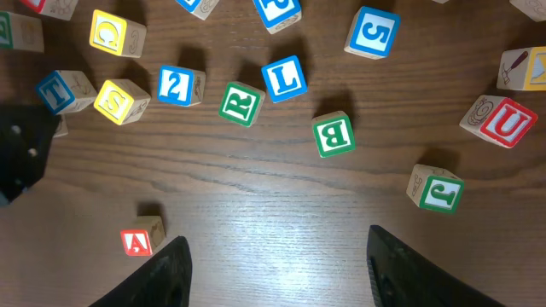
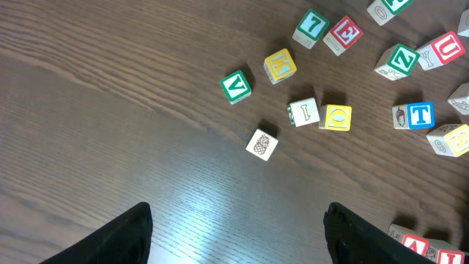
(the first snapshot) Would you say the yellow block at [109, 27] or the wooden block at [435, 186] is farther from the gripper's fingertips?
the yellow block
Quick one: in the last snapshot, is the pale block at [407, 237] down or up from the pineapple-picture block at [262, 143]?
down
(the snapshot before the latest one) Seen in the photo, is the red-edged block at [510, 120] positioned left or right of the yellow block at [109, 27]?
right
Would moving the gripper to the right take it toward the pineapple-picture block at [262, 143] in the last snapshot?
yes
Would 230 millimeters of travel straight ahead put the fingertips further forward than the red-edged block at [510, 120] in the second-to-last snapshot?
yes
